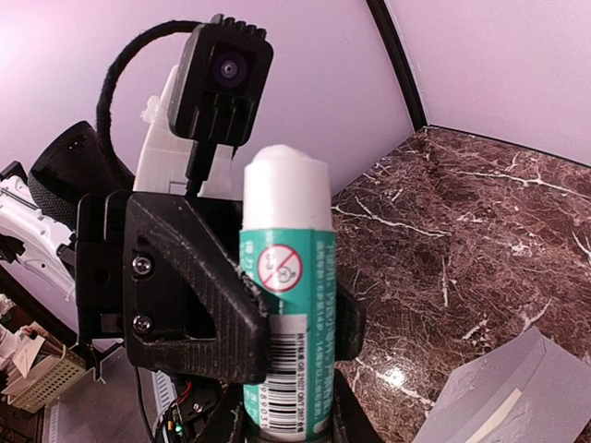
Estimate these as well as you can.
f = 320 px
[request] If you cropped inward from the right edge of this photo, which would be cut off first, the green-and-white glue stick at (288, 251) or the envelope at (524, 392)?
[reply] The envelope
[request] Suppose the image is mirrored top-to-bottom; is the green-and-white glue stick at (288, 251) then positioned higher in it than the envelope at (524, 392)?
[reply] No
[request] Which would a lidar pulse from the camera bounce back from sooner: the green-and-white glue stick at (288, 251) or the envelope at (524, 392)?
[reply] The green-and-white glue stick
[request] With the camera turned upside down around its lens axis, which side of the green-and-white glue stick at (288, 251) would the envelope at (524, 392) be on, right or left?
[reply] Left
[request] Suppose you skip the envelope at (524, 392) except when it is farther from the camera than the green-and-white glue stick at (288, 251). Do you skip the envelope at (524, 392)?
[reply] No
